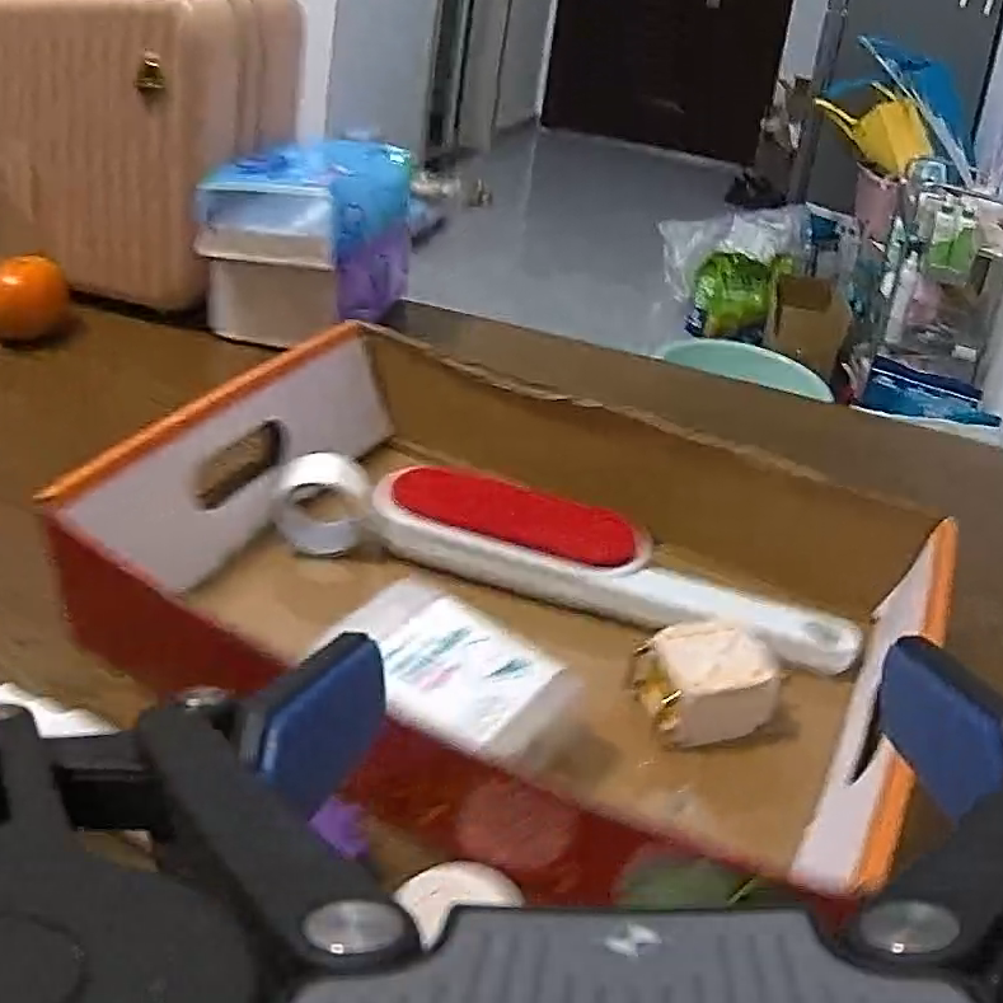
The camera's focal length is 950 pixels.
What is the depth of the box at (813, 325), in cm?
236.3
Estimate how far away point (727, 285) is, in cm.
261.6
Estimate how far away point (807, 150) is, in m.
3.043
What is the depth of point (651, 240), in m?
3.538
